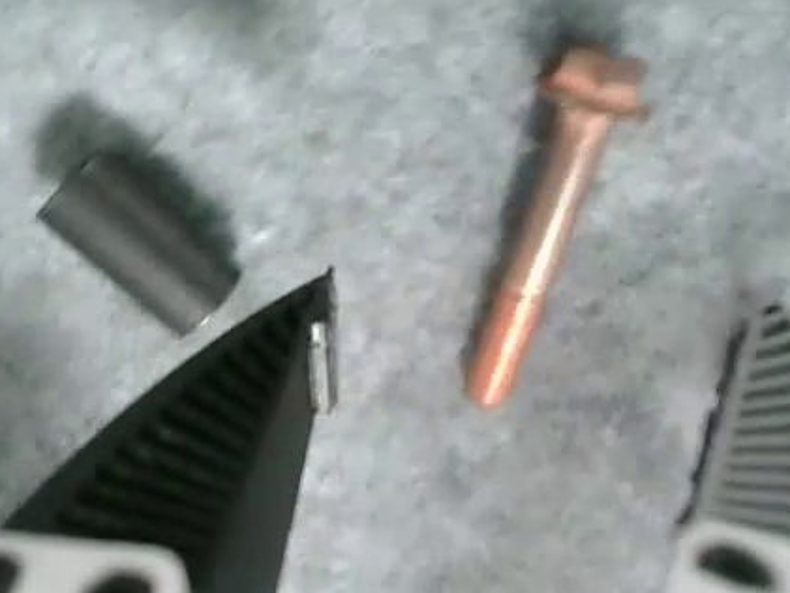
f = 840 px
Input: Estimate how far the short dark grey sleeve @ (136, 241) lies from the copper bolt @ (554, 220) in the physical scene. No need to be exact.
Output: ~3 inches
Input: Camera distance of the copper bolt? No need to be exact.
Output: ~6 inches
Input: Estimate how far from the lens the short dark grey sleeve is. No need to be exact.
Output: ~6 inches
